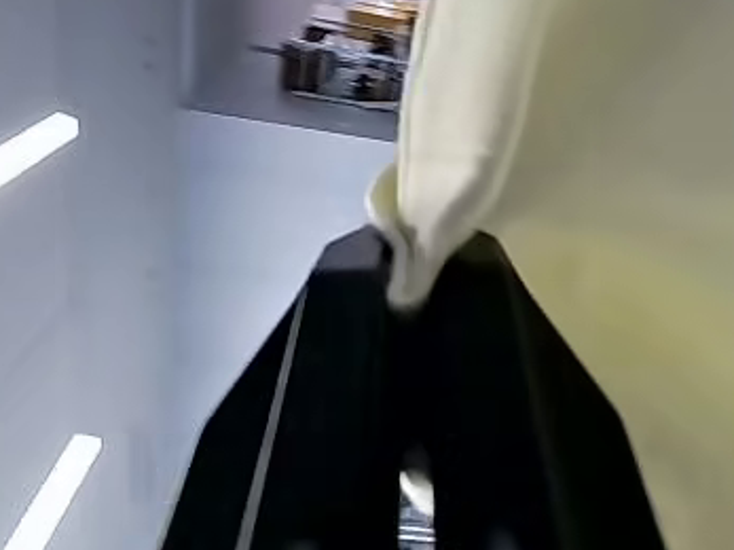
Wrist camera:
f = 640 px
the spot at pixel (417,292) camera depth - 7 centimetres.
the spot at pixel (352,377) depth (from camera) - 7 centimetres.
3D distance between the spot at pixel (417,292) and the spot at pixel (555,381) - 2 centimetres.
Euclidean distance the spot at pixel (512,305) to the spot at pixel (430,276) - 1 centimetre.
dist the spot at pixel (347,282) to the spot at pixel (352,377) - 1 centimetre.
